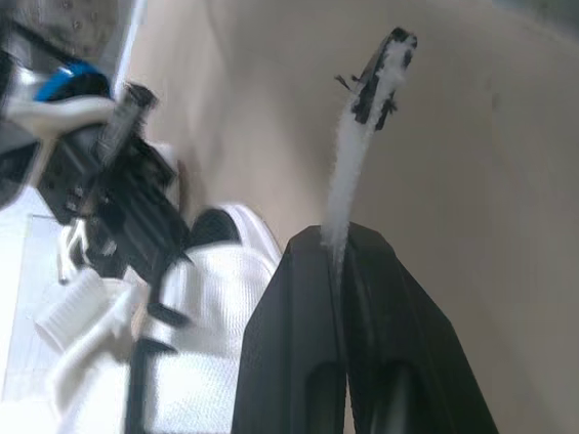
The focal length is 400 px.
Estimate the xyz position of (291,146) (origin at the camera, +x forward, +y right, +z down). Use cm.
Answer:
(20.7, 0.1, -3.6)

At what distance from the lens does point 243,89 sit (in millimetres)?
263

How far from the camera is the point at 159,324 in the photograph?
0.140m

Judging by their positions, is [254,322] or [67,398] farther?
[67,398]

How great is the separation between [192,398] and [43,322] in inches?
3.07

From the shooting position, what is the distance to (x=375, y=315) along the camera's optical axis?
6.3 centimetres

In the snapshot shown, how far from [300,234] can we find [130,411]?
7.5 centimetres

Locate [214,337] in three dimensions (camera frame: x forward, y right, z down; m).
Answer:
(0.146, -0.027, 0.043)

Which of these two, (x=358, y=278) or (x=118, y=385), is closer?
(x=358, y=278)

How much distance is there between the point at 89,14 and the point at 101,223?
5.36 inches

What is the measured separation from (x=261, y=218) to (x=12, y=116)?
127 millimetres

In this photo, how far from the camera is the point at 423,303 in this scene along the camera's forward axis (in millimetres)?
67

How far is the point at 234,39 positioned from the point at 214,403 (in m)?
0.249

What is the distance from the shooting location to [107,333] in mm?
149

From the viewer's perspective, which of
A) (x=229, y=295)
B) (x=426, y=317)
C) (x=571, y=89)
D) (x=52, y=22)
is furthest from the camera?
(x=52, y=22)

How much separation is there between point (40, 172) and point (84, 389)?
12.3cm

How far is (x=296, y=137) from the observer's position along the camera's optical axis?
8.01 inches

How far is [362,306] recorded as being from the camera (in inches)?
2.59

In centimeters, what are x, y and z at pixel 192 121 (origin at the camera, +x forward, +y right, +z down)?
(34.3, -8.2, -8.1)

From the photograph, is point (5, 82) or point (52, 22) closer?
point (5, 82)

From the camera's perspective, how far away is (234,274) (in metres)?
0.174

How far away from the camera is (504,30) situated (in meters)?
0.115

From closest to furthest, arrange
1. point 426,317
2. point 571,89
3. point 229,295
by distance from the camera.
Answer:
1. point 426,317
2. point 571,89
3. point 229,295
